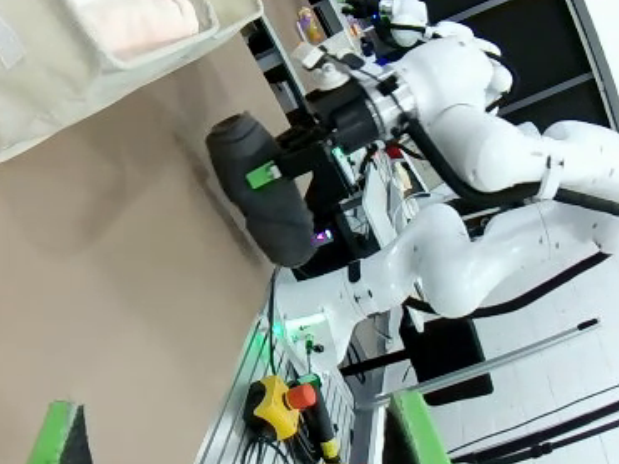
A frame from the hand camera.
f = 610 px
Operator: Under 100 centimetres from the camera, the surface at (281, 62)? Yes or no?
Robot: No.
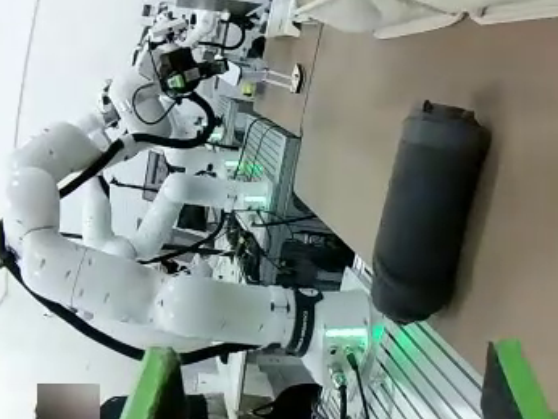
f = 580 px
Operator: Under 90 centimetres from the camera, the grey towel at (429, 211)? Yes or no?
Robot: Yes.
